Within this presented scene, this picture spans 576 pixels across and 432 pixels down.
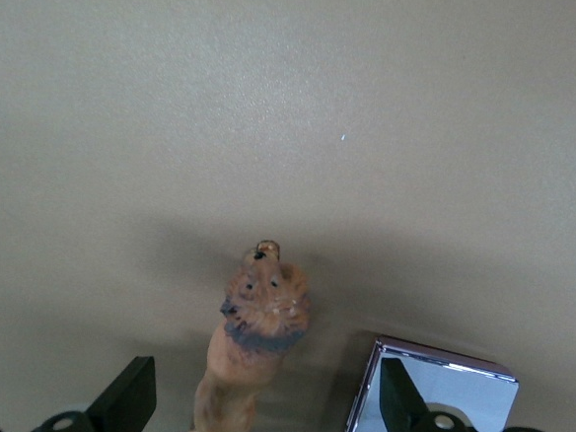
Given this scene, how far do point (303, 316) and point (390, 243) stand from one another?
7.8cm

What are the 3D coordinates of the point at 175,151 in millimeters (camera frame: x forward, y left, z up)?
(190, 56, 32)

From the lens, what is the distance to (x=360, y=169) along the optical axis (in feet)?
0.621

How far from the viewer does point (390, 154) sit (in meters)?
0.188

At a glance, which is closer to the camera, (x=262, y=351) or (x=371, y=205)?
(x=262, y=351)

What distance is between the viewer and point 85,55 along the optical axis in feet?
0.610

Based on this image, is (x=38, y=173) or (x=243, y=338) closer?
(x=243, y=338)

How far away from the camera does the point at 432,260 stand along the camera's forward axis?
19.4 cm

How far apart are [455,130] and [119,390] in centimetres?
18.0

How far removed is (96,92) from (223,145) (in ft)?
0.220

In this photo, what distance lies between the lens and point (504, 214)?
0.625ft

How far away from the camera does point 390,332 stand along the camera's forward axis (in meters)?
0.199

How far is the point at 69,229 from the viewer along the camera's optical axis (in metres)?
0.196

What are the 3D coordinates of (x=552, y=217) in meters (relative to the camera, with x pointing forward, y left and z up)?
(0.190, -0.134, -0.001)

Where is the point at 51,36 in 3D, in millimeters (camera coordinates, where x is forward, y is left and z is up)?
(185, 114, 87)

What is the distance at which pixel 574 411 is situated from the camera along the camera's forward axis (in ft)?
0.662

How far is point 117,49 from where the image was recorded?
0.608 feet

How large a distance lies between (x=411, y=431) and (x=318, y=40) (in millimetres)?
165

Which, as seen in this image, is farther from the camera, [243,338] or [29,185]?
[29,185]

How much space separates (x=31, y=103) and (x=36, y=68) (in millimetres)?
17

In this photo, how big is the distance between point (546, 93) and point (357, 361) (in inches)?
6.47
